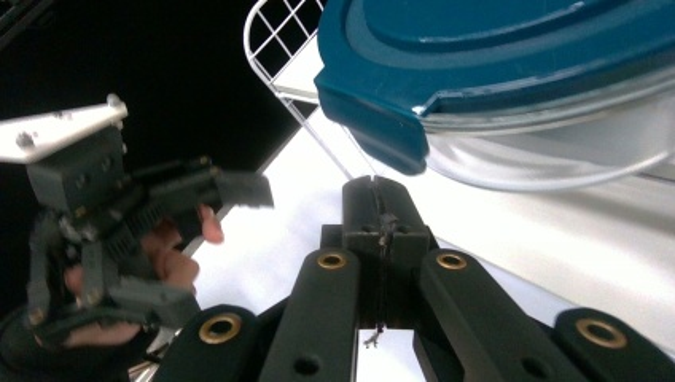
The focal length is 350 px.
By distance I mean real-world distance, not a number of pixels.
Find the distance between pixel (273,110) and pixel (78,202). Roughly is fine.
Around 106 cm
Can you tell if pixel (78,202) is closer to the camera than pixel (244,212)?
Yes
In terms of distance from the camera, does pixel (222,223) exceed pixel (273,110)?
No
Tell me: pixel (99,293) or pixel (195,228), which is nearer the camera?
Pixel (99,293)
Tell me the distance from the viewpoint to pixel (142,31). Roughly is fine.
Around 91 cm
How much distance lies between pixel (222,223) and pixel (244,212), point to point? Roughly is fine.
Around 5 cm
